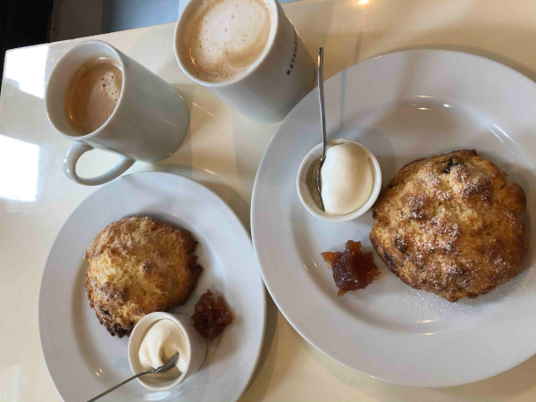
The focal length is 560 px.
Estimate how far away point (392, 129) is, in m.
0.448
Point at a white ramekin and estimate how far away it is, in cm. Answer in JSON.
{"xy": [309, 183], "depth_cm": 44.4}
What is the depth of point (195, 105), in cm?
52.2
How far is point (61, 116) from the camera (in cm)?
46.3
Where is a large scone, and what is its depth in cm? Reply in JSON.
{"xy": [452, 226], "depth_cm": 39.4}
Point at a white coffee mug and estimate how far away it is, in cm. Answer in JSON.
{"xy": [130, 117], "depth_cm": 44.4}
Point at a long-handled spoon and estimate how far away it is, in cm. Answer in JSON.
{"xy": [323, 126], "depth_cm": 43.5}
